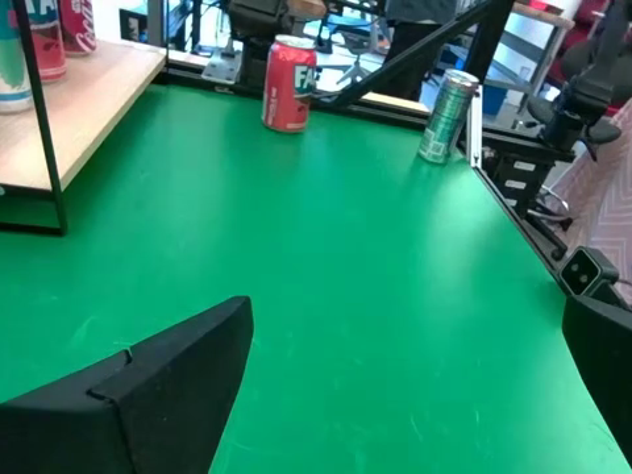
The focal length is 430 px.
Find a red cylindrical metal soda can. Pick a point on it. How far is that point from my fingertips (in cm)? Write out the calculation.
Where the fingertips would meet: pixel (409, 315), depth ≈ 11.0 cm
Red cylindrical metal soda can: pixel (291, 65), depth ≈ 56.7 cm
Ahead = object depth - fingertip depth = 56.7 - 11.0 = 45.7 cm
Right of the fingertips ≈ -11.5 cm
Down from the fingertips ≈ -25.3 cm
Distance = √(ahead² + right² + down²) = √(45.7² + (-11.5)² + (-25.3)²) = 53.5 cm
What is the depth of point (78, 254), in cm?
33.7
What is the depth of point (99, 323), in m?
0.292
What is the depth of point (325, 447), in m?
0.264
